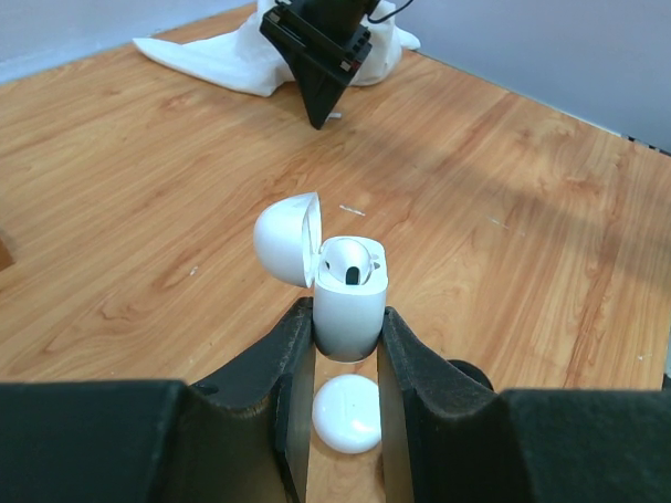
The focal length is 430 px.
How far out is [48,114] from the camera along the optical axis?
463mm

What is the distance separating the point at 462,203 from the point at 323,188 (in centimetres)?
14.4

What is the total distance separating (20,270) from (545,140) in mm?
575

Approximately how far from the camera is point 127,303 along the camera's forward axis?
32.1 centimetres

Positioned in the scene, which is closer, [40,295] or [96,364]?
[96,364]

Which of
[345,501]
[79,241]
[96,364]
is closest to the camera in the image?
[345,501]

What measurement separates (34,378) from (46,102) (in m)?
0.34

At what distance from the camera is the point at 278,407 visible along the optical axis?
0.07 metres

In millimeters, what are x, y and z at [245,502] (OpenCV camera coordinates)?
(-13, 36, 61)

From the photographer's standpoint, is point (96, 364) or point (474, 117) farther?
point (474, 117)

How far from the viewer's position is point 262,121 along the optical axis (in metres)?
0.50

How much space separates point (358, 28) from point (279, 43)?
0.09 meters

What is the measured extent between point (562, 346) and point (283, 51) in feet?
1.23

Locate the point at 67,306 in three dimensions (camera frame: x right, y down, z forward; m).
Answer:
(-0.193, 0.040, 0.314)

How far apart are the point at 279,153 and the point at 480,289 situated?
249 millimetres

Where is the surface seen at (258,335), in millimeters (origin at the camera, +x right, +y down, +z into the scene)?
(-56, 61, 315)

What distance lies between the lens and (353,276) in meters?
0.11

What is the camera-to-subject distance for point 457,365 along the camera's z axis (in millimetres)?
294

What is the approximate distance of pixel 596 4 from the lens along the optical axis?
1.938 ft

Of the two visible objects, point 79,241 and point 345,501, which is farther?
point 79,241

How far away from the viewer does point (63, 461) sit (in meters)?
0.03

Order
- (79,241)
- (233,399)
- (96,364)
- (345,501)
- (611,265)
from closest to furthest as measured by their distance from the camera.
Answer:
(233,399) < (345,501) < (96,364) < (79,241) < (611,265)

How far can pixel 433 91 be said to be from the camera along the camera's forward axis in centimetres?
60.0
